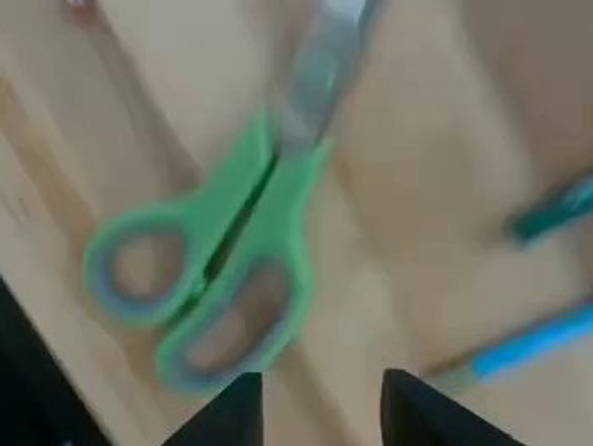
my fingertips and the scissors seen at (223, 272): how far apart?
=> approximately 0.086 m
